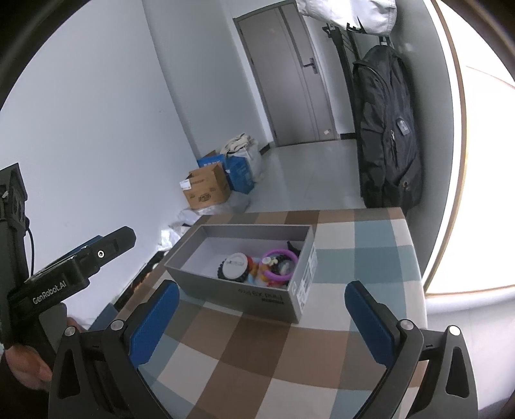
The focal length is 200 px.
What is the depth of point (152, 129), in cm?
101.2
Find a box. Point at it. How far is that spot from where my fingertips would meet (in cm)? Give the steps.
Where the fingertips would meet: pixel (264, 279), depth ≈ 12.9 cm
Box: pixel (193, 264), depth ≈ 29.4 cm
Ahead = object depth - fingertip depth = 29.4 - 12.9 = 16.5 cm
Right of the fingertips ≈ -10.9 cm
Down from the fingertips ≈ 2.6 cm
Total distance = √(ahead² + right² + down²) = √(16.5² + (-10.9)² + 2.6²) = 19.9 cm
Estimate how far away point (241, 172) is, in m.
1.44
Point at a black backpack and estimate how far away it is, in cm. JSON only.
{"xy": [388, 154], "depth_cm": 36.0}
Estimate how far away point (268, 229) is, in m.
0.26
